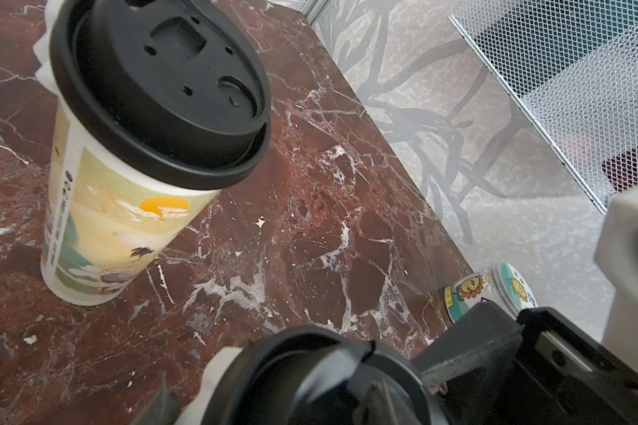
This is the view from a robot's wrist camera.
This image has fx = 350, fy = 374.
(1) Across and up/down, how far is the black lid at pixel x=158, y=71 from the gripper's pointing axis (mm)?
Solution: Left: 38 millimetres, up: 74 millimetres.
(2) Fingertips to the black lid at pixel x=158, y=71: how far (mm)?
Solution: 103 millimetres.
